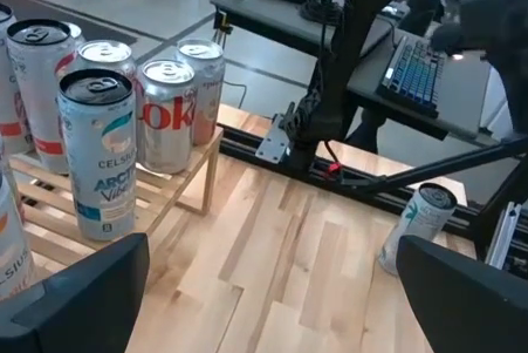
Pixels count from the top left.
fingertip line-up move for the silver Diet Coke can at 168,75 ... Left by 85 millimeters, up by 27 millimeters
gap fingertips the silver-and-red can at 40,38 ... 335 millimeters
the silver Diet Coke can at 168,75 camera distance ... 390 millimeters
